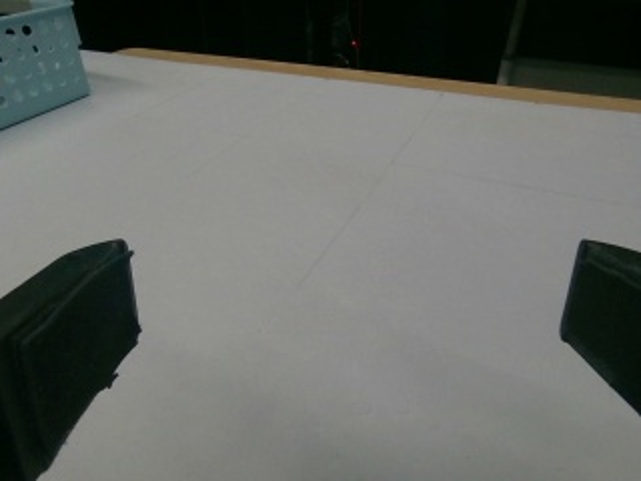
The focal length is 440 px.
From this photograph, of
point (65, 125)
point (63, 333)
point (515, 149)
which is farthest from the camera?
point (65, 125)

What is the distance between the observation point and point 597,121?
34.6 cm

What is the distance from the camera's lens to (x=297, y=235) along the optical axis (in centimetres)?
23.5

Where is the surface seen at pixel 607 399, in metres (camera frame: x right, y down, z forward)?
(0.103, 0.057, 0.157)

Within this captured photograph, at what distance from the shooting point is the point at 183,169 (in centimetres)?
29.9

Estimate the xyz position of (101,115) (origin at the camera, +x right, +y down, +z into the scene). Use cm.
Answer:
(-19.5, -11.1, 38.2)

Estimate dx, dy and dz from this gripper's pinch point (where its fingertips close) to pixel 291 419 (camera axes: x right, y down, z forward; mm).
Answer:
(-17, 56, 39)

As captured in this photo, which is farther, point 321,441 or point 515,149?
point 515,149

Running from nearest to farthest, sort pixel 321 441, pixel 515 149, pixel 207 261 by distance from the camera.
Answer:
pixel 321 441
pixel 207 261
pixel 515 149

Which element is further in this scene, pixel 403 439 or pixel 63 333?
pixel 403 439

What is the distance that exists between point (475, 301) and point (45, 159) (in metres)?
0.312

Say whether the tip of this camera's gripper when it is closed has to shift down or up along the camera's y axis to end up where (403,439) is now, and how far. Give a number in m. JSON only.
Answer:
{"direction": "down", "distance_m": 0.060}

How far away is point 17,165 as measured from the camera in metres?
0.310

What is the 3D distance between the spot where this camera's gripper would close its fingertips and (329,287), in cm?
9.2

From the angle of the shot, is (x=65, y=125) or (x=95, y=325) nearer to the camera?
(x=95, y=325)

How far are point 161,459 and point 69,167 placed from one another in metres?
0.241

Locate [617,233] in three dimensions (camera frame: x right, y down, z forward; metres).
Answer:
(0.158, -0.004, 0.233)

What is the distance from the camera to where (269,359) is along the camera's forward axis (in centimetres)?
17.2

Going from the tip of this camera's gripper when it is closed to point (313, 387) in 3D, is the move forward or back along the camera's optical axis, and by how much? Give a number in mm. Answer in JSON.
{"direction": "forward", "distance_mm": 49}

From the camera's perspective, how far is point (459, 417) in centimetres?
15.2

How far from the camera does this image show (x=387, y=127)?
34.4 centimetres

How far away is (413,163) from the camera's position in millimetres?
297

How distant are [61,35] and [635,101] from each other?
0.519 meters

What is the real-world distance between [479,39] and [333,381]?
1.565 metres

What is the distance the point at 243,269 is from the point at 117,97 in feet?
0.985

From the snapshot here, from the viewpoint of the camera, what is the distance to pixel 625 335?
0.252 ft

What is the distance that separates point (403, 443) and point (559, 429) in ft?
0.176
